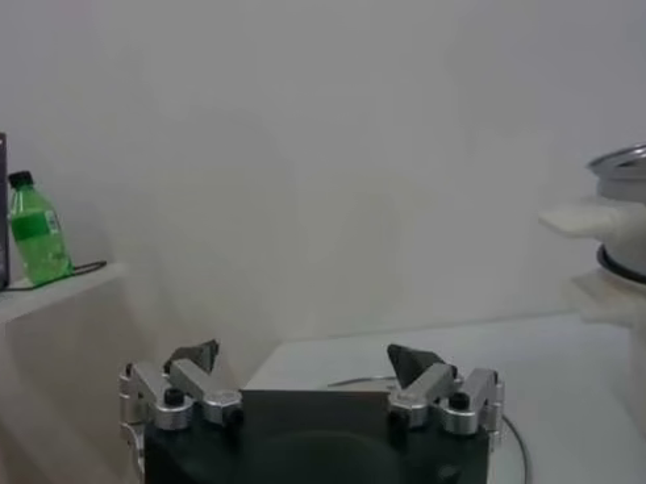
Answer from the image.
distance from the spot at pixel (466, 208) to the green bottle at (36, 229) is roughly 24.1 inches
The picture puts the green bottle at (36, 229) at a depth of 23.0 inches.
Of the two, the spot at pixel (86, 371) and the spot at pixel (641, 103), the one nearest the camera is the spot at pixel (641, 103).
